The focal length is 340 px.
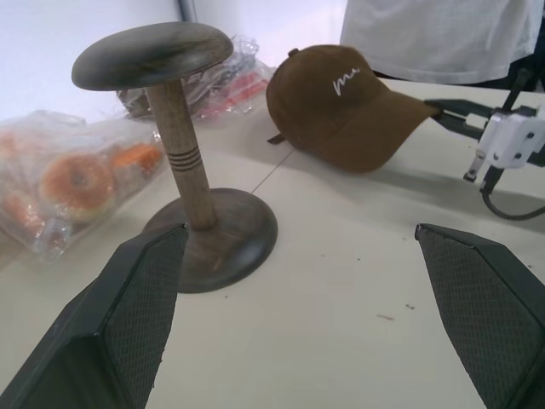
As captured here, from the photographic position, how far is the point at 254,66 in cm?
69.6

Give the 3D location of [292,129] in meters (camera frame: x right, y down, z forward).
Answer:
(0.027, -0.114, 0.496)

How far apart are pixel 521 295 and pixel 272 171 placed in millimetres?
413

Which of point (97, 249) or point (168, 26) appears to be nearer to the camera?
point (168, 26)

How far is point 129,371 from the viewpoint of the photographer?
0.063 meters

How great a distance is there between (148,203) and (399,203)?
31.6 centimetres

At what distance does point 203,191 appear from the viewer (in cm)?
33.4

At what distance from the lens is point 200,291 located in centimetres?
31.7

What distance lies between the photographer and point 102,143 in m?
0.455

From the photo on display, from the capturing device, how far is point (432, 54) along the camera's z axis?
2.388ft

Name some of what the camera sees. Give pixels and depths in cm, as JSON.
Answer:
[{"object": "hat stand", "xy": [174, 136], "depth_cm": 28.7}]

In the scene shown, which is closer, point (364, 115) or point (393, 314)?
point (393, 314)

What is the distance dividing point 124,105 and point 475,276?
28.13 inches

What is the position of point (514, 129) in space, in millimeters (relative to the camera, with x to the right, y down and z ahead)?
(208, -66, 286)

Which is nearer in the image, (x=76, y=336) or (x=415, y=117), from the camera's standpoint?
(x=76, y=336)

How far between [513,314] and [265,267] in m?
0.281

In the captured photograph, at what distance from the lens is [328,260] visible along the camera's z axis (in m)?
0.333

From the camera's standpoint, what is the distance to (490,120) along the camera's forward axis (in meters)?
0.306
